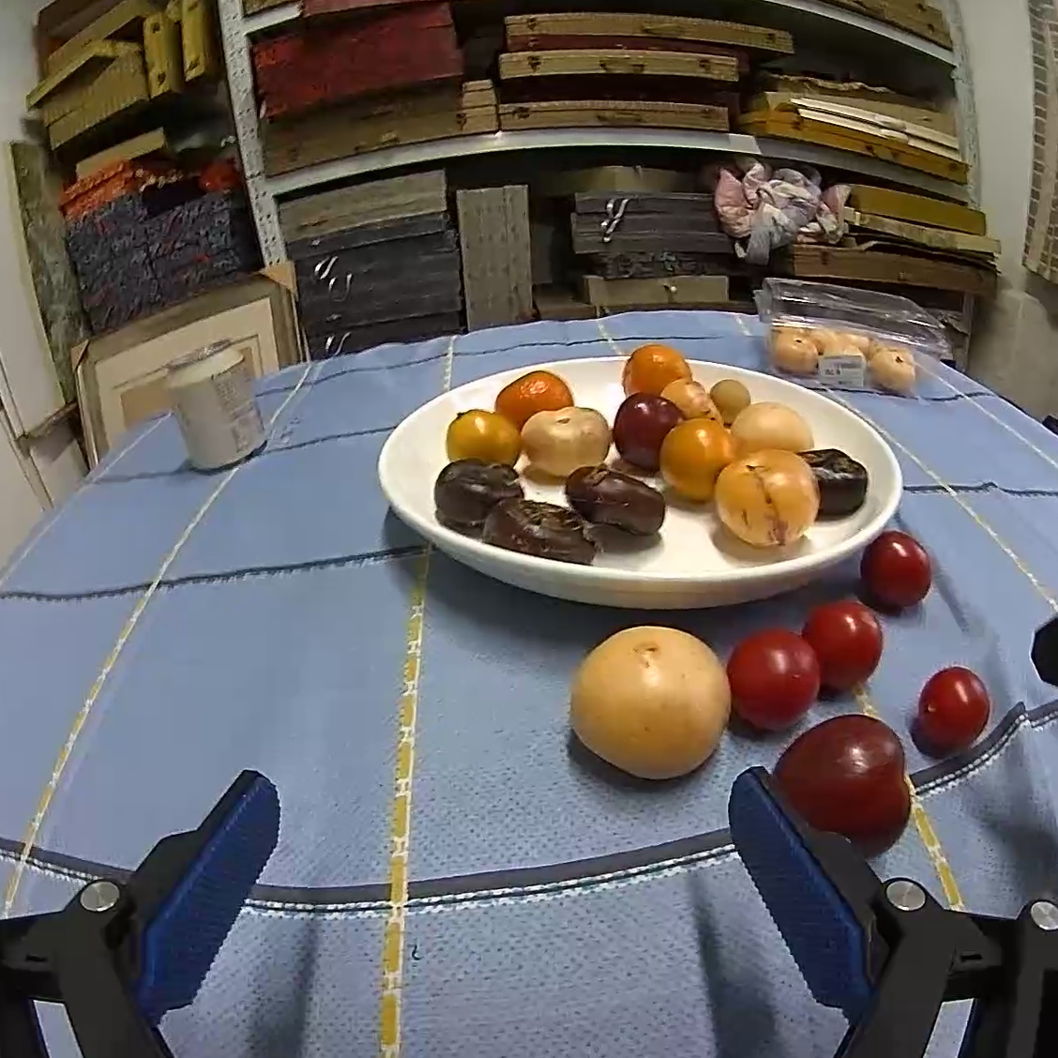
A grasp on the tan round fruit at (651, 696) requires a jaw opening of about 44 mm.
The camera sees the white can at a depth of 349 mm.
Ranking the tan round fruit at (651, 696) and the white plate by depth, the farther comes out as the white plate.
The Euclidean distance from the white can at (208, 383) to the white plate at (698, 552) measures 344 mm.
